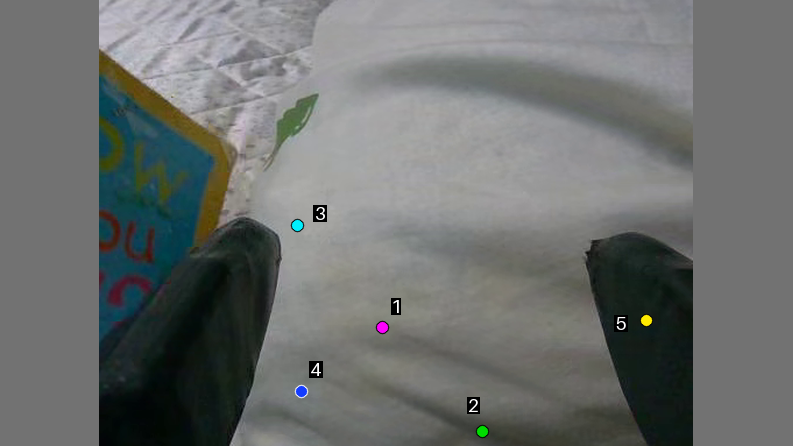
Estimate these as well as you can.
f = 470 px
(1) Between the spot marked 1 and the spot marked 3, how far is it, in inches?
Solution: 2.2 inches
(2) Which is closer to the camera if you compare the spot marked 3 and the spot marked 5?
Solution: the spot marked 5
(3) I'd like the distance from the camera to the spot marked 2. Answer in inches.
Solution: 5.8 inches
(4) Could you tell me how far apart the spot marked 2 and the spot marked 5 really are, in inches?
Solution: 3.3 inches
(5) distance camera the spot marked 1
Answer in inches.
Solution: 5.9 inches
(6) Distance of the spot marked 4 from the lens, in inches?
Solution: 6.5 inches
